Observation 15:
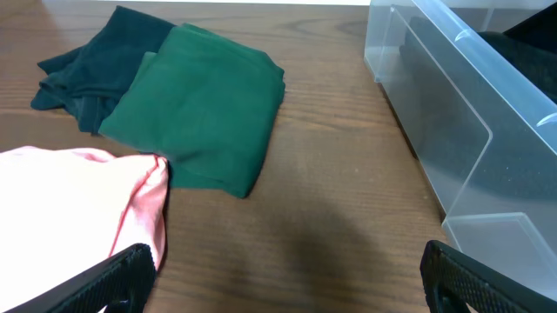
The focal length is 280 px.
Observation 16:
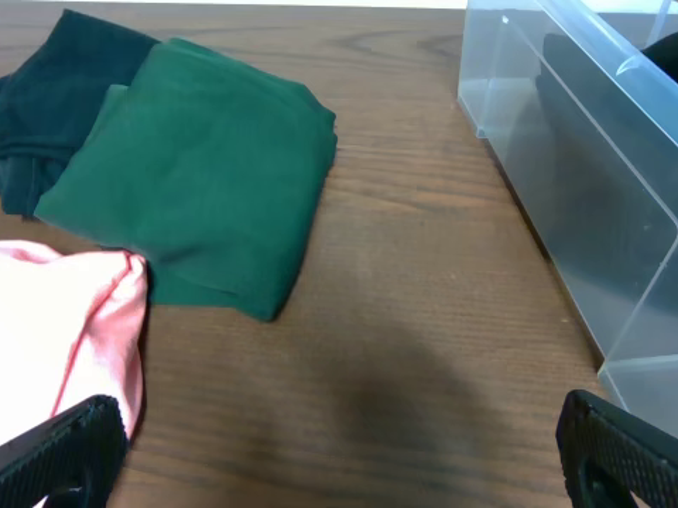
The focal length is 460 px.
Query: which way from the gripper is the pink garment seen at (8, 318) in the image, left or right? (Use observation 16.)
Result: left
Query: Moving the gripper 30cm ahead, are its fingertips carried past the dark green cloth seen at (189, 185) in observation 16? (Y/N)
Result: Y
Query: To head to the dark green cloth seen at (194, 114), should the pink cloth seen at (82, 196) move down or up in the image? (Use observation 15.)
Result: up
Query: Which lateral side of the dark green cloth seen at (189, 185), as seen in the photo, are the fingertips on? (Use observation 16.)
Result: right
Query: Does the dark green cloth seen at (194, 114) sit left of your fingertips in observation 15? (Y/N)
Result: Y
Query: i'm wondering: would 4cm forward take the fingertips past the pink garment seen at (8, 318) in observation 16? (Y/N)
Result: N
